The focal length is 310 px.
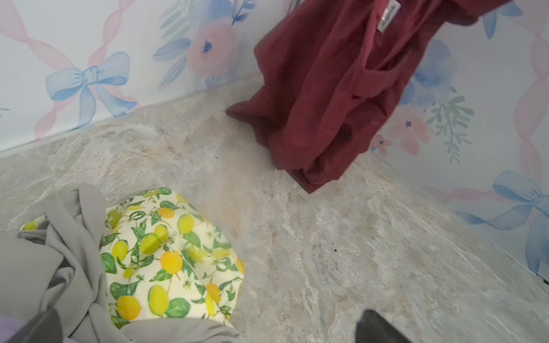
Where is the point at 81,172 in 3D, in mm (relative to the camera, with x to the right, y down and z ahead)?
(-289, 3, 419)

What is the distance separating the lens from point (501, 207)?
27.03 inches

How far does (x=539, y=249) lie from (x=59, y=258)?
77.6 centimetres

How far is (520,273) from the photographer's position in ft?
2.023

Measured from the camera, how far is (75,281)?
245 millimetres

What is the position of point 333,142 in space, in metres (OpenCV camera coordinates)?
(0.086, -0.045, 0.521)

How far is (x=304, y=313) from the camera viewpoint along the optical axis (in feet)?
1.373

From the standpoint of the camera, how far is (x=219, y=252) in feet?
1.195

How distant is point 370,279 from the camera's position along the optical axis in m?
0.492

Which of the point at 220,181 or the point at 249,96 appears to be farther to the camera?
the point at 249,96

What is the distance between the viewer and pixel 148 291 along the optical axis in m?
0.284

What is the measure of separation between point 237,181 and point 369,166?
0.946 feet

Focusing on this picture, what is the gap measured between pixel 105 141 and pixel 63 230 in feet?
0.730

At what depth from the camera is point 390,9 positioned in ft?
1.258

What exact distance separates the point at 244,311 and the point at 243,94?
0.450 meters

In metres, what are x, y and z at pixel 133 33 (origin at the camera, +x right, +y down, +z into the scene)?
(-0.236, -0.216, 0.471)

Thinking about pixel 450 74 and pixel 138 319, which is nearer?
pixel 138 319

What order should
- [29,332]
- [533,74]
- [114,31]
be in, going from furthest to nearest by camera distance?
[533,74] > [114,31] > [29,332]

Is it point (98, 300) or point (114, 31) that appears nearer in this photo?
point (98, 300)

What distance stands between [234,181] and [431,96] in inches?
16.94

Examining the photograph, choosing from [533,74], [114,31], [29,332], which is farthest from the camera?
[533,74]

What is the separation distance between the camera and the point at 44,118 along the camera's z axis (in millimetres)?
434

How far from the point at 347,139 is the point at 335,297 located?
21.2 cm
